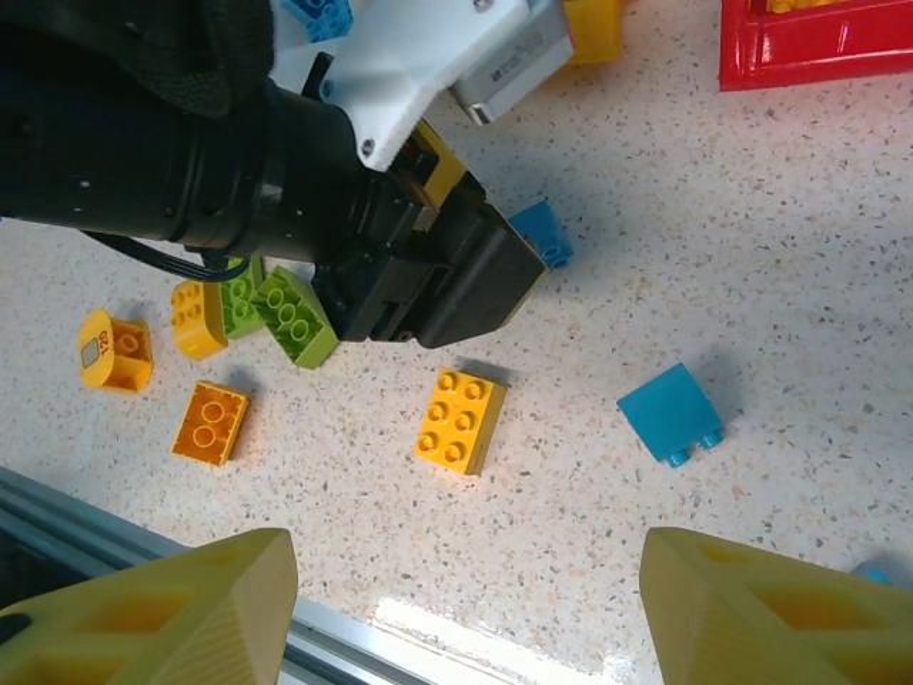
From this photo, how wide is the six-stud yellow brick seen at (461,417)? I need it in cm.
My estimate is 3.5 centimeters.
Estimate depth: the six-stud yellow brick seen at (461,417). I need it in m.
About 0.277 meters.
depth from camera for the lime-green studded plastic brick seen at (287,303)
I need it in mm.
It's about 350 millimeters away.
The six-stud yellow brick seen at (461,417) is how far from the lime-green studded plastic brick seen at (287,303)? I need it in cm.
About 14.5 centimeters apart.
